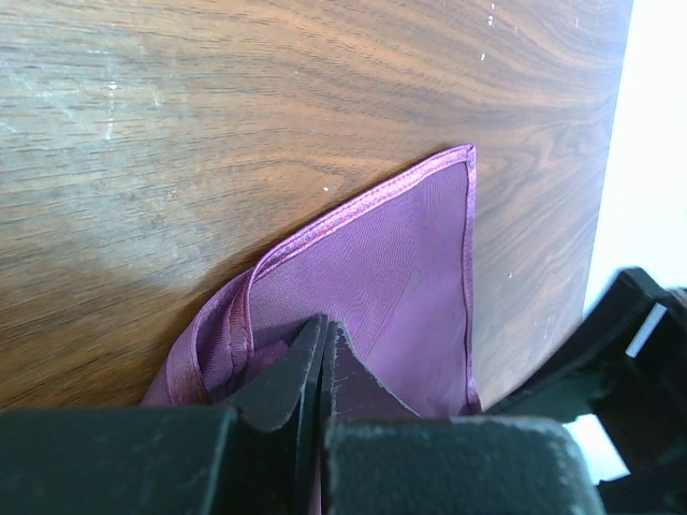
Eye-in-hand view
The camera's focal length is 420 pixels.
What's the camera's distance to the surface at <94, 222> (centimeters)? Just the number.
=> 9.0
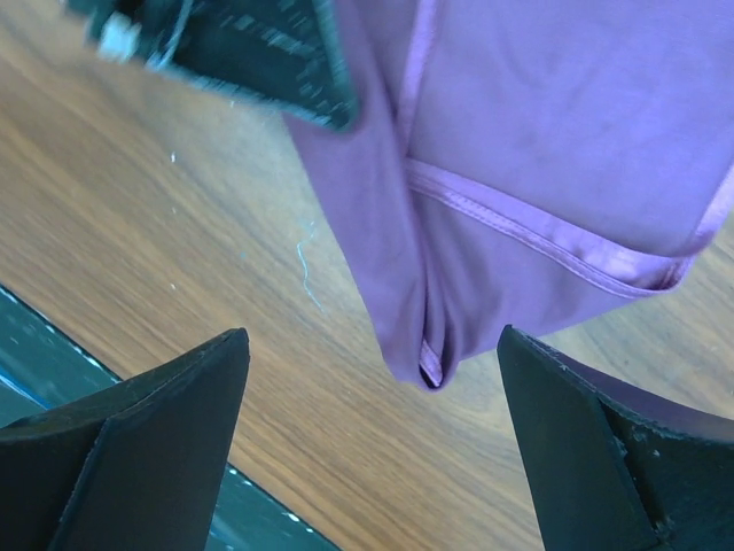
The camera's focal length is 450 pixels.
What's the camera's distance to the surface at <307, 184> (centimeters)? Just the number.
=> 24.3
